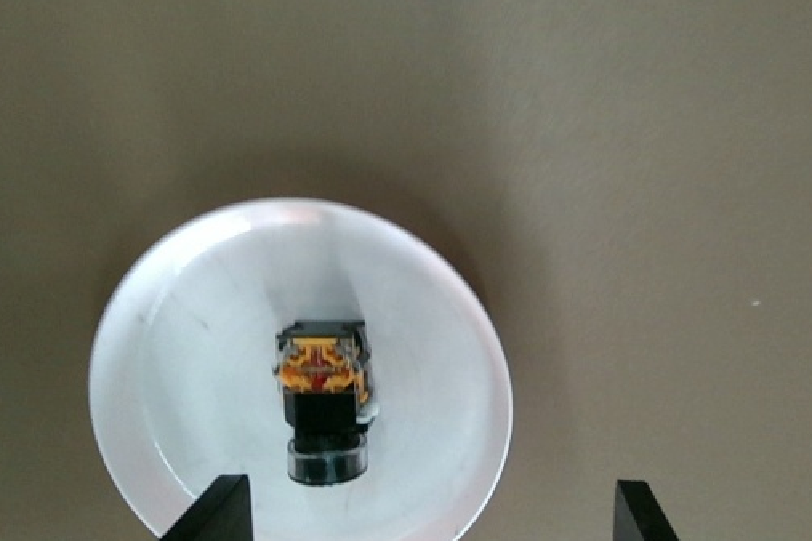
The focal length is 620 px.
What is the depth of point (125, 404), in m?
0.277
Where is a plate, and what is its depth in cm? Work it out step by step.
Location: (184, 399)
Edge pixels: (119, 287), (485, 502)
Span in the image = √((485 - 119)² + (502 - 287)²) = 424 px
Physical span ≈ 18.5 cm
Distance = focal length · physical span / span in the image = 620 · 18.5 / 424 = 27.1 cm
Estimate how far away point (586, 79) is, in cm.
26.0
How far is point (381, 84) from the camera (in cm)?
26.0
